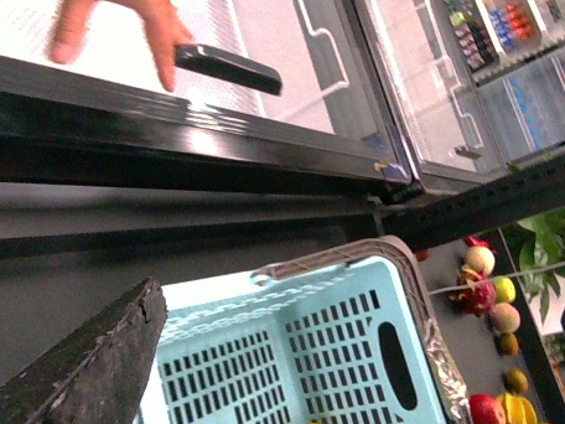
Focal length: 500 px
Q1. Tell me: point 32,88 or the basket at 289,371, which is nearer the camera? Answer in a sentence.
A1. Comparing how far point 32,88 and the basket at 289,371 are from the camera, the nearer is point 32,88.

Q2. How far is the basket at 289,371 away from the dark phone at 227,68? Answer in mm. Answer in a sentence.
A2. The vector from the basket at 289,371 to the dark phone at 227,68 has a length of 405 millimeters.

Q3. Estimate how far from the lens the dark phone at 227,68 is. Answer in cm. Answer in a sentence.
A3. Relative to the camera, the dark phone at 227,68 sits at a depth of 53.3 centimeters.

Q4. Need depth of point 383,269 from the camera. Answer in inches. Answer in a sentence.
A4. Seen from the camera, point 383,269 lies at a depth of 23.9 inches.

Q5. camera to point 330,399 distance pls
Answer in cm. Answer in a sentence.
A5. Relative to the camera, point 330,399 sits at a depth of 64.8 centimeters.

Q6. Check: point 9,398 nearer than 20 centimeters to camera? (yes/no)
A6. Yes.

